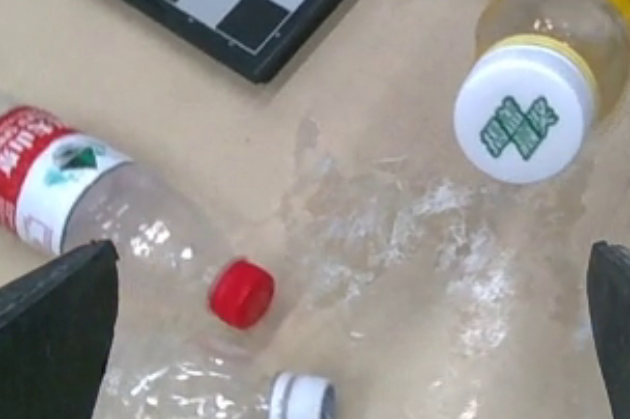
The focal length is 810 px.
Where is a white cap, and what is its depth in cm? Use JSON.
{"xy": [527, 106], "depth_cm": 17.6}
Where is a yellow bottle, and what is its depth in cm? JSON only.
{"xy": [562, 30], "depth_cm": 19.5}
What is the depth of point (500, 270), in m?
0.42
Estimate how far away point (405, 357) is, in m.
0.41
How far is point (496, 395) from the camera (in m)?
0.39
